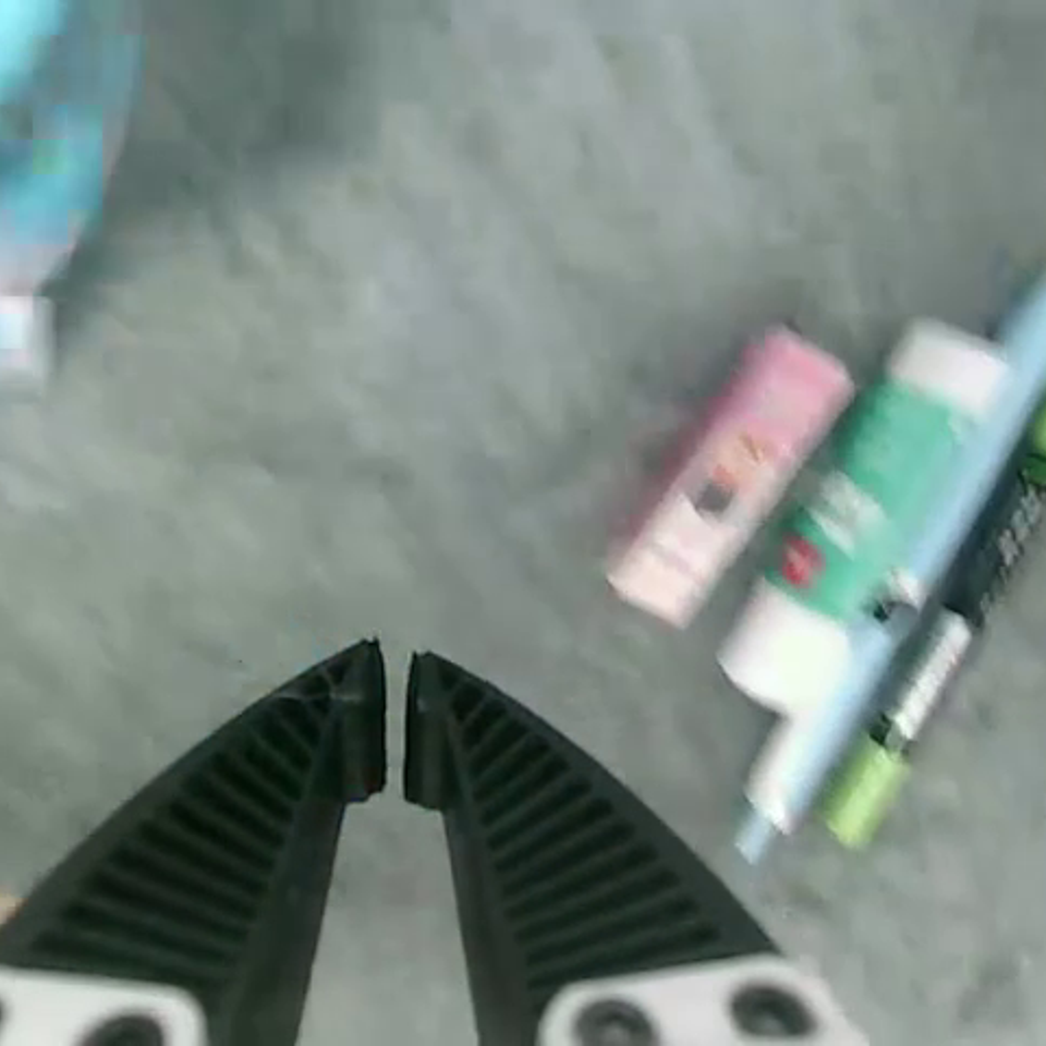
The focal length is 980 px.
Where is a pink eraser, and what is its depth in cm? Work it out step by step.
Location: (724, 469)
Edges: (637, 606), (816, 348)
Apparent size = sqrt((816 - 637)^2 + (606 - 348)^2) = 314 px
True size ≈ 6.1 cm
Distance = focal length * true size / apparent size = 980 * 6.1 / 314 = 19.0 cm
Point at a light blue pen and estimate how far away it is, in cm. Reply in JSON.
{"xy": [981, 469], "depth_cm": 20.4}
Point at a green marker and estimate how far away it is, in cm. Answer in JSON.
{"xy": [1029, 502], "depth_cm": 21.3}
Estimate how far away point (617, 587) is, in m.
0.203
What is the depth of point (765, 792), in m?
0.233
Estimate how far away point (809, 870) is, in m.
0.244
